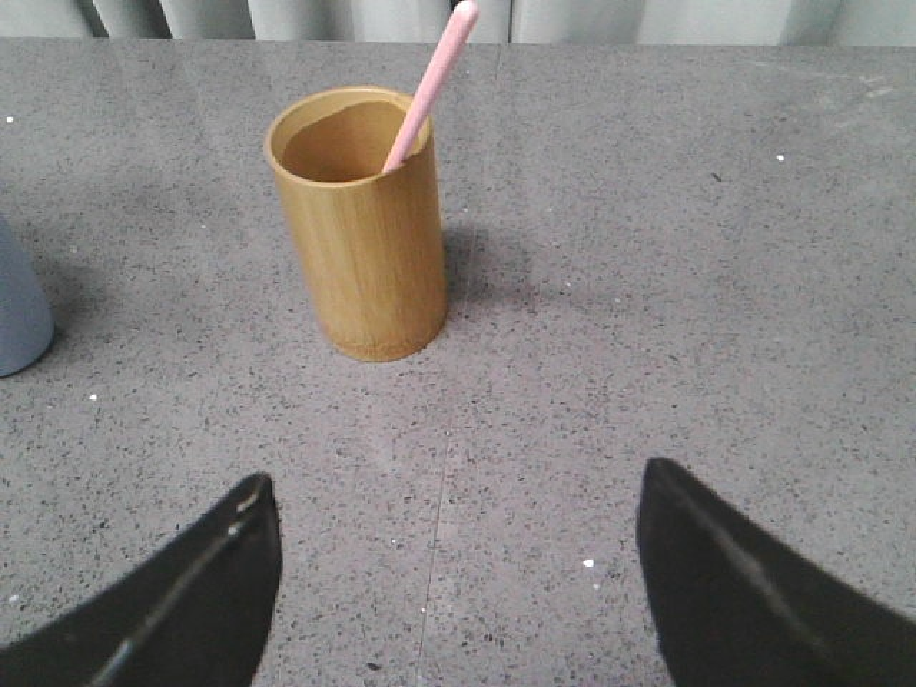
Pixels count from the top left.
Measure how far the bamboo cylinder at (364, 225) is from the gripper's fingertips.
22.7 centimetres
